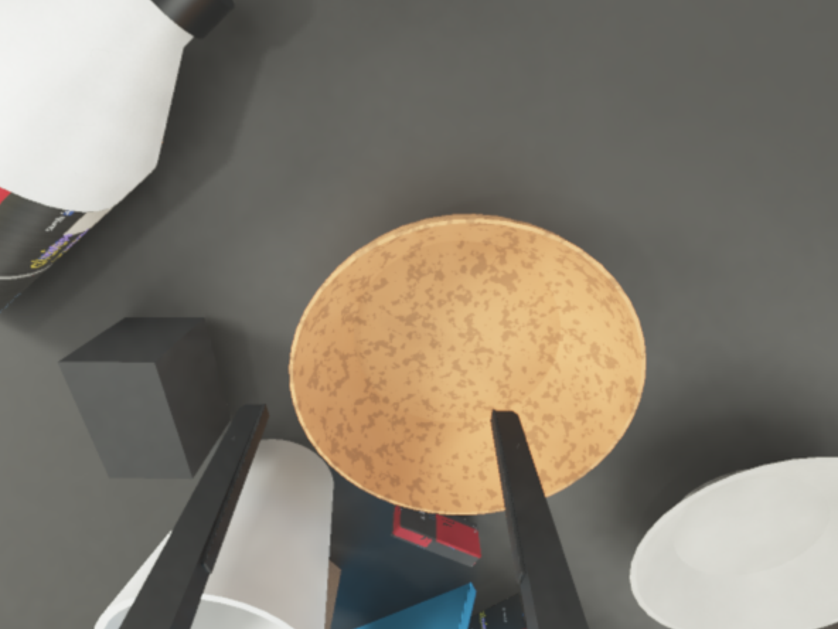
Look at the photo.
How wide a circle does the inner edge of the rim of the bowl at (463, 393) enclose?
About 12.4 centimetres.

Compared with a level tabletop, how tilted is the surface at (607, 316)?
About 70 degrees.

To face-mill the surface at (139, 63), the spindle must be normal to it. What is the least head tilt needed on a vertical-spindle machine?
About 58 degrees.

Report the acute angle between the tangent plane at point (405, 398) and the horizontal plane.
About 0 degrees.

